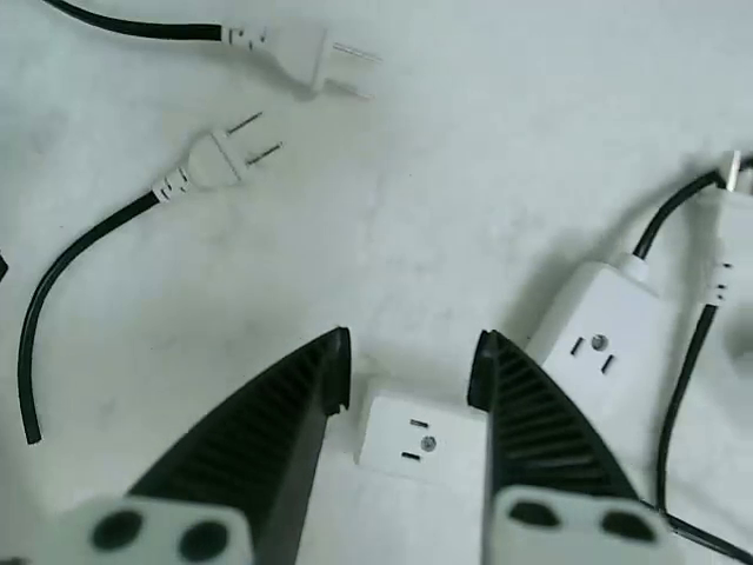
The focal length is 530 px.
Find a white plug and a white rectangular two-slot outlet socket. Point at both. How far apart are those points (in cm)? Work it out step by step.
White plug: pixel (215, 164), depth ≈ 20.6 cm
White rectangular two-slot outlet socket: pixel (417, 438), depth ≈ 18.9 cm
Gap across the image ≈ 12.6 cm
Depth gap = 20.6 − 18.9 = 1.7 cm
Total distance = √(gap across the image² + depth gap²) = √(12.6² + 1.7²) = 12.7 cm
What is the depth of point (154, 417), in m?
0.223
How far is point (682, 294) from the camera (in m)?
0.198
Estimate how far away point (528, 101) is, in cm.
19.8
